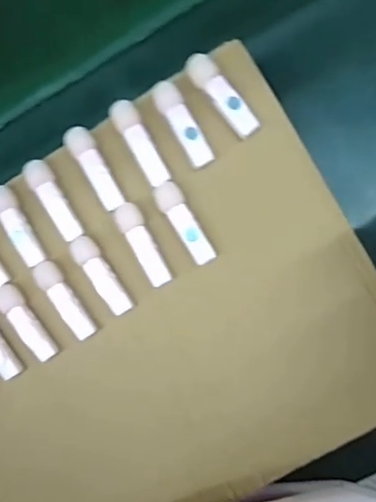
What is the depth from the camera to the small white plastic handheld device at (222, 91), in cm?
37.3
